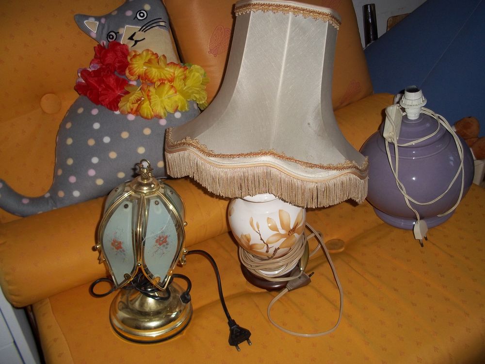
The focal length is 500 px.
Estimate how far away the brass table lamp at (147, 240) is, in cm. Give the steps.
Opposite edges: (141, 159), (155, 342)
Real span ≈ 25.1 cm
Span in pixels = √((155 − 141)² + (342 − 159)²) = 184 px
Depth = focal length × real span / span in pixels = 500 × 25.1 / 184 = 68.2 cm
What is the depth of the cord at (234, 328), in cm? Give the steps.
Opposite edges: (90, 284), (251, 344)
Real span ≈ 25.7 cm
Span in pixels = √((251 − 90)² + (344 − 284)²) = 172 px
Depth = focal length × real span / span in pixels = 500 × 25.7 / 172 = 74.7 cm
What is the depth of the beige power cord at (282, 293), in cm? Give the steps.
Opposite edges: (306, 223), (306, 337)
Real span ≈ 17.8 cm
Span in pixels = 337 − 223 = 114 px
Depth = focal length × real span / span in pixels = 500 × 17.8 / 114 = 78.1 cm
